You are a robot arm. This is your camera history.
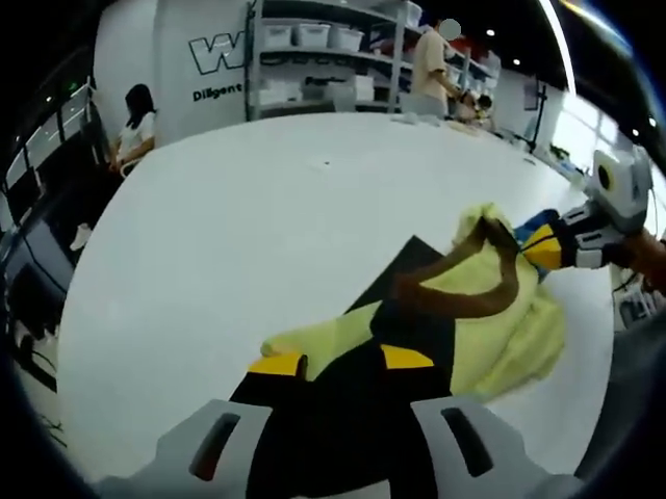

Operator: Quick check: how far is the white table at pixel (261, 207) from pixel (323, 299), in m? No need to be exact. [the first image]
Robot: 0.16 metres.
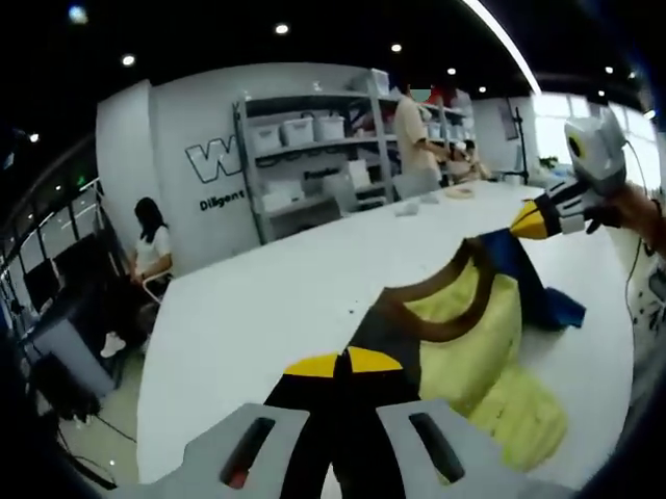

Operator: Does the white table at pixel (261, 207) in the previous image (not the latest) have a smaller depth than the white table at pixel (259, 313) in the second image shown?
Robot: Yes.
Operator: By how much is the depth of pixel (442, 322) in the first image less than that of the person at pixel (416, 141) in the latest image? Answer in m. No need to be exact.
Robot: 1.26 metres.
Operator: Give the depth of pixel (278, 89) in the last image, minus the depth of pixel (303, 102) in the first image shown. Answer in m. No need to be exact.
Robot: 0.52 metres.
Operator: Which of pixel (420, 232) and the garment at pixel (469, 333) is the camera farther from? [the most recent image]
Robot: Pixel (420, 232).
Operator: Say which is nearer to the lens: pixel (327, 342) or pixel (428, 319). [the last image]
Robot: Pixel (428, 319).
